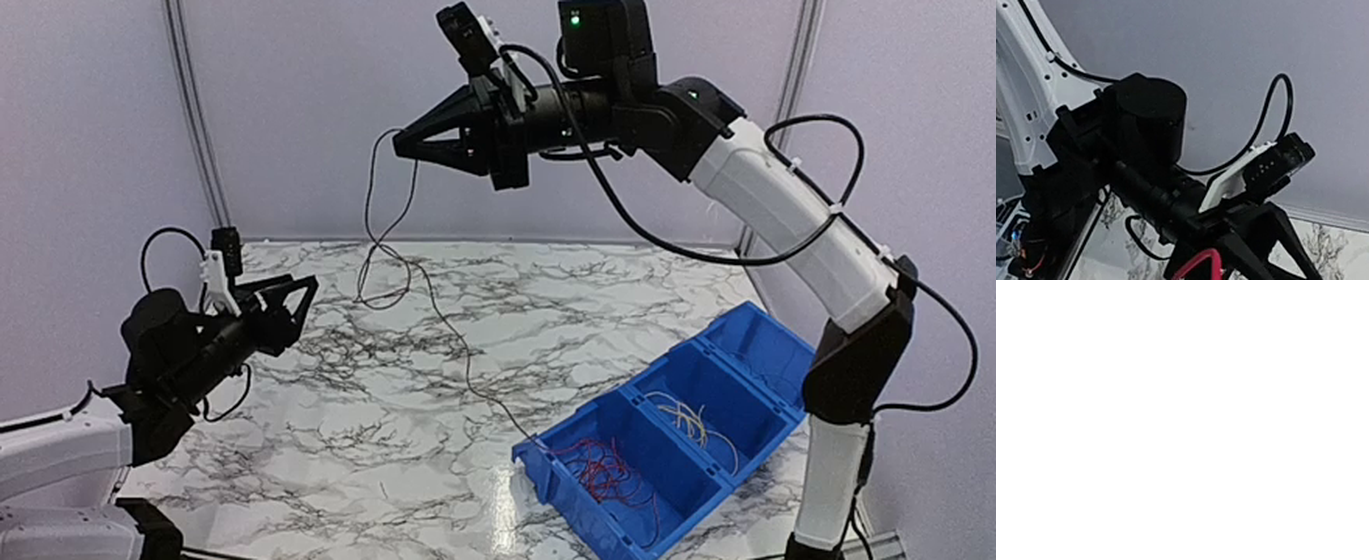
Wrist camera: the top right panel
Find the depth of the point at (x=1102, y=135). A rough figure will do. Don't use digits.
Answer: Forty-one centimetres.
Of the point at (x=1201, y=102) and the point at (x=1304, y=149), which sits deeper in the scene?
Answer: The point at (x=1201, y=102).
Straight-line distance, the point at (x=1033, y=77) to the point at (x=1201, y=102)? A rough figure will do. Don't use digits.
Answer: Thirty-four centimetres.
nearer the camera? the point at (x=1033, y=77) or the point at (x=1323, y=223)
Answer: The point at (x=1033, y=77).
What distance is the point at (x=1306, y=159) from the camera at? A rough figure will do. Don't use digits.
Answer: Thirty-two centimetres.
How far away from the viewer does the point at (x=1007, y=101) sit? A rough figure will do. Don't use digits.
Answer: Fifty-one centimetres.
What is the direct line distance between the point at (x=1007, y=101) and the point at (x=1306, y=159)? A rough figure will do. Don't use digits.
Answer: Thirty-six centimetres.
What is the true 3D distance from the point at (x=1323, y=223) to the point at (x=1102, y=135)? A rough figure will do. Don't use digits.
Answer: Forty-eight centimetres.
